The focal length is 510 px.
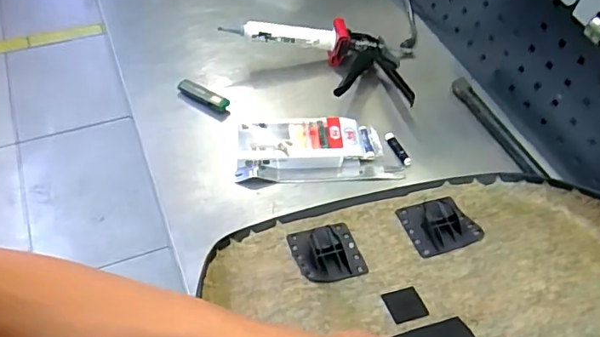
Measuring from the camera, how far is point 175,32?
0.836 m

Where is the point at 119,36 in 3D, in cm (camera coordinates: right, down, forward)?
(-29.3, -21.4, 83.1)

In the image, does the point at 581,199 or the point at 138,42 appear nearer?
the point at 581,199

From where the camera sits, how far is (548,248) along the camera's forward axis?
572 millimetres

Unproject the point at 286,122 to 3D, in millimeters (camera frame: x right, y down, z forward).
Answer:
(-19, -64, 718)

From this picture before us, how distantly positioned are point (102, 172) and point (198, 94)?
43.22 inches

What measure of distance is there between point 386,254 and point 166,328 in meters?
0.346

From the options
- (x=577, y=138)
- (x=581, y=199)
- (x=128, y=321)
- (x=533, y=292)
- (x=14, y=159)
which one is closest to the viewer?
(x=128, y=321)

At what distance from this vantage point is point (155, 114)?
0.752 m

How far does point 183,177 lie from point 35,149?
125.0 centimetres

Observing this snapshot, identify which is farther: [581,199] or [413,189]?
[413,189]

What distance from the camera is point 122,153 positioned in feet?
5.628

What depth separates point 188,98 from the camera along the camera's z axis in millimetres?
747

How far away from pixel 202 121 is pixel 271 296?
30.5 cm

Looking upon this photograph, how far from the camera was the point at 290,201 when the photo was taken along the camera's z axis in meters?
0.664

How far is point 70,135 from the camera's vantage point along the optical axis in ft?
5.628

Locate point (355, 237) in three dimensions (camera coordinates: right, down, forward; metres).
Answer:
(0.068, 0.084, 0.631)

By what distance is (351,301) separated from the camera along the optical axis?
1.827 feet

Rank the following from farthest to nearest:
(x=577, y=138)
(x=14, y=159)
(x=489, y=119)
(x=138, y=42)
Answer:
(x=14, y=159)
(x=138, y=42)
(x=489, y=119)
(x=577, y=138)

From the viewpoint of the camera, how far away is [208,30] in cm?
84.7

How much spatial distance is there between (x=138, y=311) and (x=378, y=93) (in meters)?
0.586

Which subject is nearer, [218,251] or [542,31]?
[218,251]
